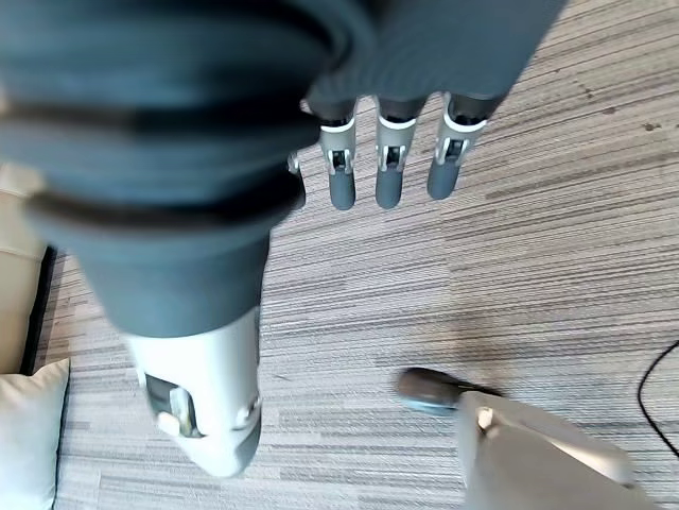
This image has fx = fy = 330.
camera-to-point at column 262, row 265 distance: 6 cm
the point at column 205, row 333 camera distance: 6 cm
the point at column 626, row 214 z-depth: 53 cm
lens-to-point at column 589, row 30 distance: 61 cm
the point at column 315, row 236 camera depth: 76 cm
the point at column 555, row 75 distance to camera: 62 cm
